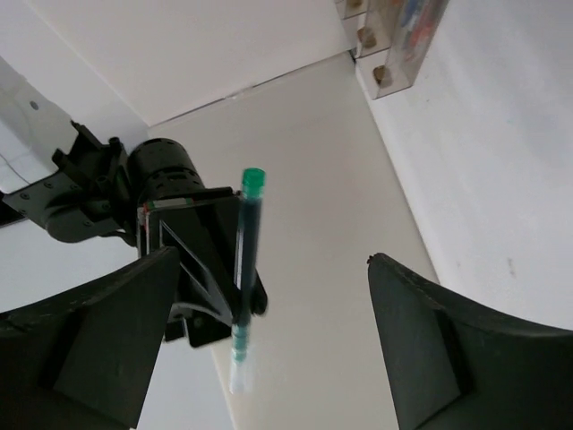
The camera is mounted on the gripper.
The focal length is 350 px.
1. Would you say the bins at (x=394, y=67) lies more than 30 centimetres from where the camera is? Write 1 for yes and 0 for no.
1
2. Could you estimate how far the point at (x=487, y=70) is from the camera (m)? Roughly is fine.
Around 0.36 metres.
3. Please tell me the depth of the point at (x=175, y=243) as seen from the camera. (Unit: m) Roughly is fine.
0.20 metres.
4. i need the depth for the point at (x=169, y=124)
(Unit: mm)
It's 906 millimetres away.
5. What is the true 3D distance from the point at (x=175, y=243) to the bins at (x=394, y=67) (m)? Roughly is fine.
Around 0.51 metres.
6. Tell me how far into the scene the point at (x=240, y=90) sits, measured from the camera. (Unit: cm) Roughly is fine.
Roughly 90 centimetres from the viewpoint.
